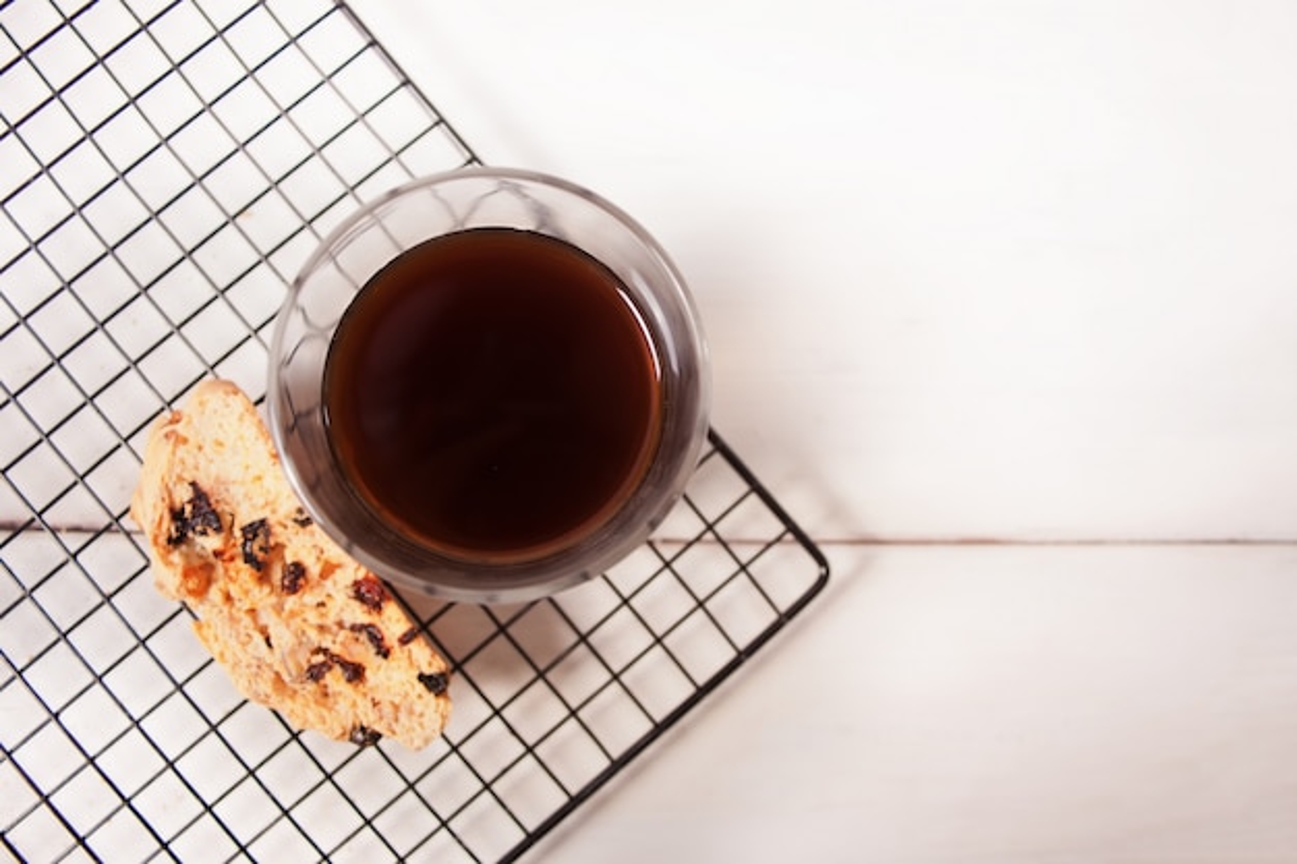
Q1. camera to the black coffee seen at column 492, row 394 distance pls
A1. 16.1 in

Q2. 40 in: is the glass of coffee seen at column 487, row 384 farther than that from the camera?
A2. no

Q3. Find the distance between the glass cup and the camera.
A3. 16.0 in

Q4. Is point column 369, row 479 more distant from the camera than 20 in?
A4. no

Q5. Could you estimate how far point column 353, row 502 is from the camera?
A5. 16.0 in

